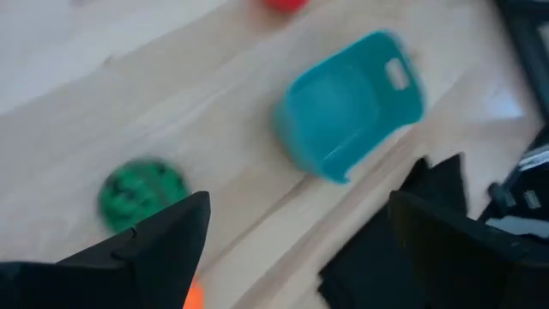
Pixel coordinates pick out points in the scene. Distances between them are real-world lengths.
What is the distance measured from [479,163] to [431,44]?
0.196 meters

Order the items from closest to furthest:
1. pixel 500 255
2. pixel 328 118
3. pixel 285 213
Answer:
pixel 500 255 → pixel 285 213 → pixel 328 118

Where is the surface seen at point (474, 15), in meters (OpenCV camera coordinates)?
(0.314, -0.224, 0.435)

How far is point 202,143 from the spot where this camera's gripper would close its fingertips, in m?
0.163

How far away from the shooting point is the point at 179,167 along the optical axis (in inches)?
9.48

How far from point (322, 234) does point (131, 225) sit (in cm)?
19.1

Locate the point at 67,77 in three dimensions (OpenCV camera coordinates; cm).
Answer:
(-15.9, -6.1, 20.9)

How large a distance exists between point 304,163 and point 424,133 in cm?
20.9

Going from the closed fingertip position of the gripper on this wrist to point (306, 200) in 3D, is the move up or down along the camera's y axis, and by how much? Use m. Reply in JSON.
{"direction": "down", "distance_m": 0.026}

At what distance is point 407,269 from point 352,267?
0.278ft

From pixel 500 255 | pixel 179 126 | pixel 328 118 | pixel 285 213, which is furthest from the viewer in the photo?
pixel 328 118

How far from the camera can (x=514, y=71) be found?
476 mm

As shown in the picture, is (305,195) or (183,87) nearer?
(183,87)

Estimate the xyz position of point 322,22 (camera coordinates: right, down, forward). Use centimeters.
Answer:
(5.1, -15.1, 31.1)

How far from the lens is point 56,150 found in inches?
8.05

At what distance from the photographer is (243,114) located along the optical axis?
0.267m

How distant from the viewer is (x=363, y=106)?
326mm

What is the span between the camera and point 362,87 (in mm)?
327

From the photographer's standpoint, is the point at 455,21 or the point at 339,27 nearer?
the point at 339,27

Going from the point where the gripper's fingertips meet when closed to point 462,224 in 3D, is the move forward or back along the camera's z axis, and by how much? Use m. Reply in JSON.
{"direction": "back", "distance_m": 0.034}

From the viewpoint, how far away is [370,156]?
13.02 inches

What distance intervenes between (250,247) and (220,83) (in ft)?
0.515

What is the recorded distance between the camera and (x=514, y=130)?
0.468 meters

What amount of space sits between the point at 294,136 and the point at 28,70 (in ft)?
0.667

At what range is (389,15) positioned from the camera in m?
0.356

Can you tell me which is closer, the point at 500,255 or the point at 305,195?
the point at 500,255

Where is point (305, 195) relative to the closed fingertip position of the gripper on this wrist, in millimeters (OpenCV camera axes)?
(20, 21, 182)
